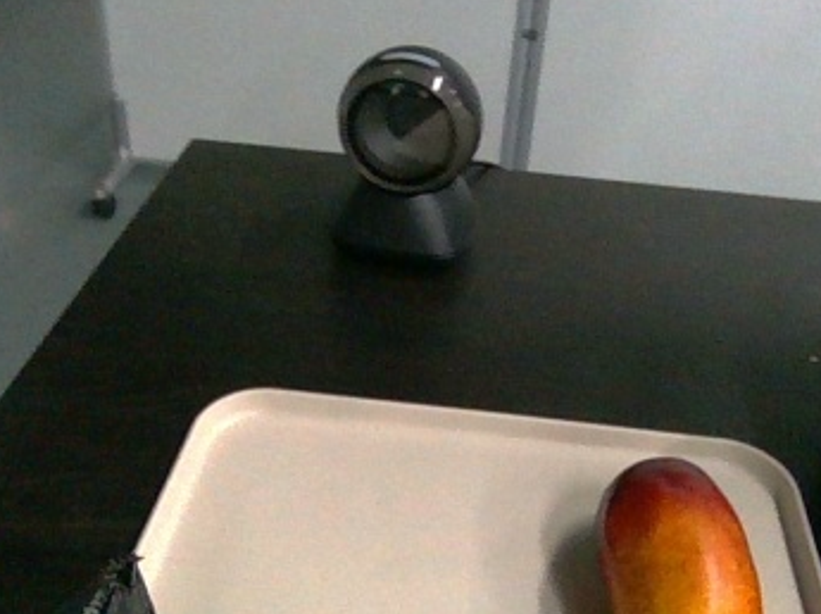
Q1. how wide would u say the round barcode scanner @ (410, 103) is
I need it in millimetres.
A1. I'd say 82 mm.

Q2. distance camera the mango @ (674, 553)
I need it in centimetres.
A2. Roughly 37.9 cm.

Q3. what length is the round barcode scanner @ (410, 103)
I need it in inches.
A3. I'd guess 5.3 in.

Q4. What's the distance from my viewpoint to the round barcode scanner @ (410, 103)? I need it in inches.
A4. About 23.6 in.

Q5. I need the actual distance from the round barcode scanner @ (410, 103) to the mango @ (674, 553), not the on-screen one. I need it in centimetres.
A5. Estimated: 34.5 cm.

